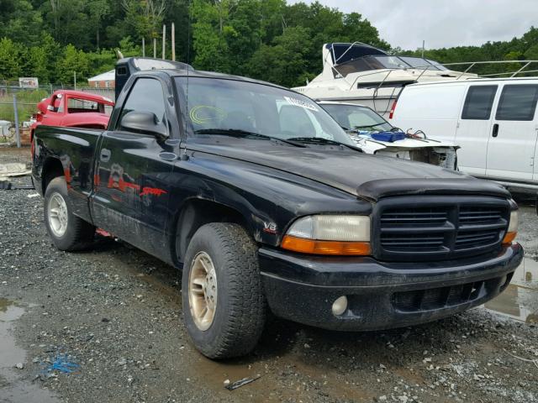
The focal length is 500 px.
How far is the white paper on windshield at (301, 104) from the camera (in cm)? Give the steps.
Opposite edges: (284, 100), (317, 108)
Real span ≈ 29.2 cm
Span in pixels = √((317 − 284)² + (108 − 100)²) = 34 px
Distance = focal length × real span ÷ span in pixels = 500 × 29.2 ÷ 34 = 429.4 cm
